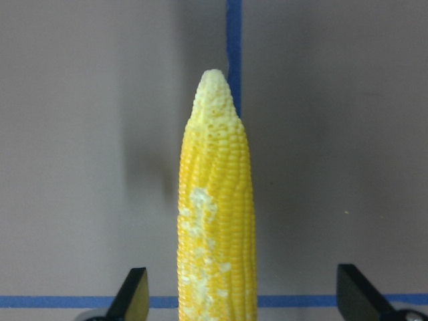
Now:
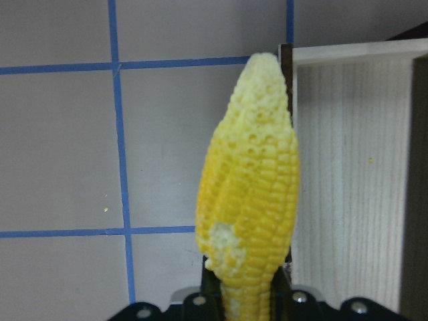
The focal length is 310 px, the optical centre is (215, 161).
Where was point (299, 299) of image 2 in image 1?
on the gripper
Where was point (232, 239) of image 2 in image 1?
moved
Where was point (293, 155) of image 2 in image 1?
moved
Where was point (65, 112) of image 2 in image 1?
[126, 57]
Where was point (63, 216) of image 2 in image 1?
[109, 271]
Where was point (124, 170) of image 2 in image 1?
hidden
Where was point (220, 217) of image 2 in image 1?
moved
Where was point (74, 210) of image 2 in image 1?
[133, 260]
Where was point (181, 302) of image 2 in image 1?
on the gripper
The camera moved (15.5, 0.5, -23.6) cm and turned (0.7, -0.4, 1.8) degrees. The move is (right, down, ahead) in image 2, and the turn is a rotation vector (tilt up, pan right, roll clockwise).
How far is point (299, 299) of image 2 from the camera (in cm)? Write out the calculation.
Match in image 1: it moves with the camera, so can't triangulate
Estimated depth: about 10.9 cm
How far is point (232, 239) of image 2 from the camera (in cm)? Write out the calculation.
Match in image 1: it moved, so can't triangulate
Estimated depth: about 12.5 cm
